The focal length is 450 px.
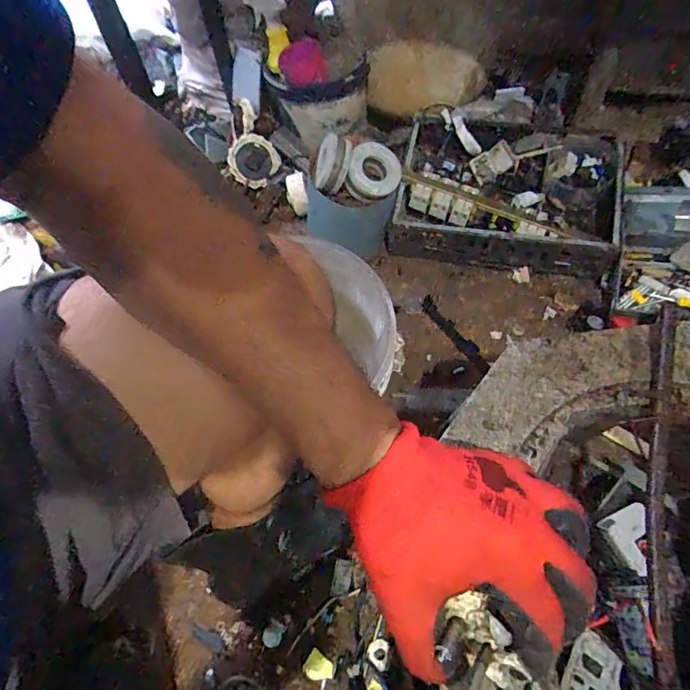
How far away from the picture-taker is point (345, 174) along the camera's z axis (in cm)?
77.6

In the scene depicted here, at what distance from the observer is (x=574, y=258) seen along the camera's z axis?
836mm

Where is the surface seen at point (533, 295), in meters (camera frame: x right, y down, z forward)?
(0.376, -0.099, 0.889)

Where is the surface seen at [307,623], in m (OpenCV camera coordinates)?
(-0.049, 0.371, 0.602)

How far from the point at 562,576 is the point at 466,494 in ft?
0.205

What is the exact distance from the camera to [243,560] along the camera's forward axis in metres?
0.651

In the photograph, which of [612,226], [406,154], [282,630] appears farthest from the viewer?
[406,154]

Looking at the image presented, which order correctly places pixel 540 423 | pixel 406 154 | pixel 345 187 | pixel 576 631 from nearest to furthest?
pixel 576 631 → pixel 540 423 → pixel 345 187 → pixel 406 154

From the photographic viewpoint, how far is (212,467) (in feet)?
1.121

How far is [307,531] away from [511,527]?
1.592 feet

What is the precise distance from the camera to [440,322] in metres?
0.853

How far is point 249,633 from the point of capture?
1.995 feet

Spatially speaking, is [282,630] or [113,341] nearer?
[113,341]

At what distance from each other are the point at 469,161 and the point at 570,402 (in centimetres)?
78.0

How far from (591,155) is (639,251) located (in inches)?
9.71

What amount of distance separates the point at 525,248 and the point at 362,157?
1.144 feet

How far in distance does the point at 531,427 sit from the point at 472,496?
0.161m

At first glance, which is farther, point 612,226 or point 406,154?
point 406,154

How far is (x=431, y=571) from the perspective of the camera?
0.716ft

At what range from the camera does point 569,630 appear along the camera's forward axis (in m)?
0.223

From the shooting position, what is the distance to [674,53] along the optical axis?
0.993m

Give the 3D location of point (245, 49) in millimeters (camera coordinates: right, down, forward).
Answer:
(-209, -625, 952)

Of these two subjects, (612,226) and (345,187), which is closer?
(345,187)
